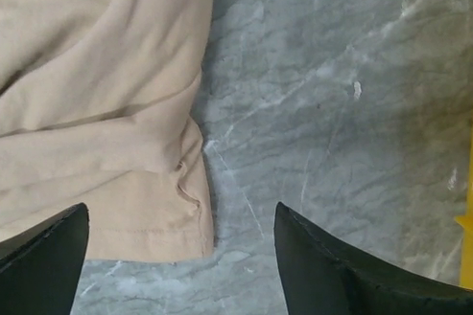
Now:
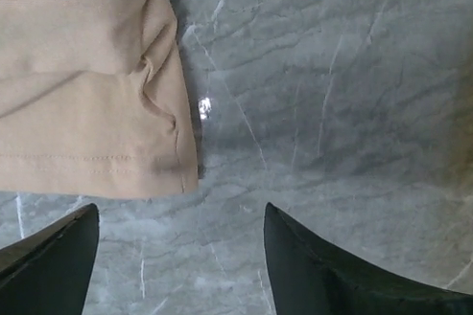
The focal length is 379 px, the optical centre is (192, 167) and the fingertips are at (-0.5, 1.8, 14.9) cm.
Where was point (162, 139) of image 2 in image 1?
[188, 217]
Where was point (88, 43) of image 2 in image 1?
[146, 153]
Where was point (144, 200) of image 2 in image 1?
[170, 264]
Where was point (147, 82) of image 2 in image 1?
[181, 178]
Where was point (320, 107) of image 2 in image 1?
[300, 195]
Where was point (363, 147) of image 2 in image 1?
[331, 223]
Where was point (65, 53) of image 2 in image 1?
[128, 158]
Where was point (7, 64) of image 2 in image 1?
[84, 164]
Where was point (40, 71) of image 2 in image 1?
[106, 169]
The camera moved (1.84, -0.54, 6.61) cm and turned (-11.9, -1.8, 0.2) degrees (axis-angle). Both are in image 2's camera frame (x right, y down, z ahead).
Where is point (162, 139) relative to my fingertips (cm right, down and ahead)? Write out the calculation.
Match in image 1: (188, 217)
Lens distortion: small
Without the rotation = (188, 217) rotated by (11.9, 1.8, -0.2) degrees = (200, 138)
Shift in x = 200 - 162 = 38 px
Pixels from centre = 200 - 192 = 8 px
Depth = (focal length × move right - pixels from centre × move ahead) / shift = (379 × 1.84 - 8 × 6.61) / 38 = (697.36 - 52.88) / 38 = 644.48 / 38 = 17.0 cm
Right of the camera = (x - centre x) × depth / focal length = (162 - 192) × 17.0 / 379 = -1.3 cm
Down from the camera = (y - centre y) × depth / focal length = (139 - 167) × 17.0 / 379 = -1.3 cm
From the fingertips = (right, down, depth) - fingertips = (-1.3, -1.3, 17.0) - (-0.5, 1.8, 14.9) = (-0.8, -3.1, 2.1) cm
If I closed now, would that point be between the fingertips? no
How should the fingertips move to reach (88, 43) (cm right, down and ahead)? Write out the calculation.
Match in image 1: (146, 153)
Lens distortion: small
Without the rotation = (146, 153) rotated by (11.9, 1.8, -0.2) degrees = (157, 73)
Shift in x = 157 - 88 = 69 px
Pixels from centre = 157 - 192 = -35 px
Depth = (focal length × move right - pixels from centre × move ahead) / shift = (379 × 1.84 - (-35) × 6.61) / 69 = (697.36 - (-231.35)) / 69 = 928.71 / 69 = 13.5 cm
Right of the camera = (x - centre x) × depth / focal length = (88 - 192) × 13.5 / 379 = -3.7 cm
Down from the camera = (y - centre y) × depth / focal length = (43 - 167) × 13.5 / 379 = -4.4 cm
From the fingertips = (right, down, depth) - fingertips = (-3.7, -4.4, 13.5) - (-0.5, 1.8, 14.9) = (-3.2, -6.2, -1.4) cm
If I closed now, would that point be between the fingertips? no
